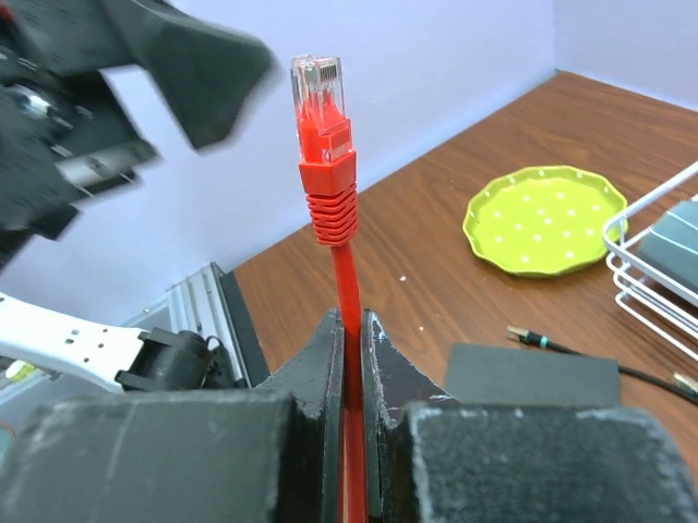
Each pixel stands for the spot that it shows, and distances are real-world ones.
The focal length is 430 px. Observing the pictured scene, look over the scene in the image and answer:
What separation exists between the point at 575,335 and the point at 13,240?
0.50 m

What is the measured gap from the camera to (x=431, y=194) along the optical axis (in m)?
0.68

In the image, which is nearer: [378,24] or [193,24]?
[193,24]

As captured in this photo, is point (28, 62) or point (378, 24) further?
point (378, 24)

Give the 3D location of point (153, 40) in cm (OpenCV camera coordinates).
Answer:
(-9.0, -10.0, 18.7)

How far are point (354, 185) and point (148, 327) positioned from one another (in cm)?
70.8

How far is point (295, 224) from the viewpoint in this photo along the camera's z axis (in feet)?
2.55

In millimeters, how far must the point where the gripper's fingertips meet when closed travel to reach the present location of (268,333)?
480

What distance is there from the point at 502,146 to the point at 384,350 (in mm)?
673

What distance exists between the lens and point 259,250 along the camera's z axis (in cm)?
77.7

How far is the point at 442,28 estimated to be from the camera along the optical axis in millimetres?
677

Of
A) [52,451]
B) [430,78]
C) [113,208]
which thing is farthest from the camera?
[430,78]

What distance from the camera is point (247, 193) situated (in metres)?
0.70

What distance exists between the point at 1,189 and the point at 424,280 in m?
0.47

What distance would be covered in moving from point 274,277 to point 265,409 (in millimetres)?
659

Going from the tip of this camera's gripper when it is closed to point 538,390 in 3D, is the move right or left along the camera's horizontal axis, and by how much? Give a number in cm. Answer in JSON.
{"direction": "right", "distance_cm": 17.3}

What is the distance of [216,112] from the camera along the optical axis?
7.33 inches

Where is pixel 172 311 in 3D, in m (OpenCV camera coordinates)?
(-0.305, 0.071, 0.706)

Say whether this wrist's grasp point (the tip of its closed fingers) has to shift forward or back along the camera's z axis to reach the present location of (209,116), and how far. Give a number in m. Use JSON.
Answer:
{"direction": "forward", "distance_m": 0.040}

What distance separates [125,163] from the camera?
19.9cm

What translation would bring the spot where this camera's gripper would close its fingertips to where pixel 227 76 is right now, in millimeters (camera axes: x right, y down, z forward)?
(-51, -95, 23)

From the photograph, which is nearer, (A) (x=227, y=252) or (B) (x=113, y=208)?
(B) (x=113, y=208)

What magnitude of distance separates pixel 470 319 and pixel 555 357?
0.365 ft

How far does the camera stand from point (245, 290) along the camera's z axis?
68.5cm

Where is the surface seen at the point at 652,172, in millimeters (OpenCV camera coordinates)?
(387, -125, 557)

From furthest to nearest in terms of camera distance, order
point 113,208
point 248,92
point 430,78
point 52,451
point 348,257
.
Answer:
point 430,78
point 113,208
point 248,92
point 348,257
point 52,451

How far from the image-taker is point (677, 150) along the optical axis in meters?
0.57
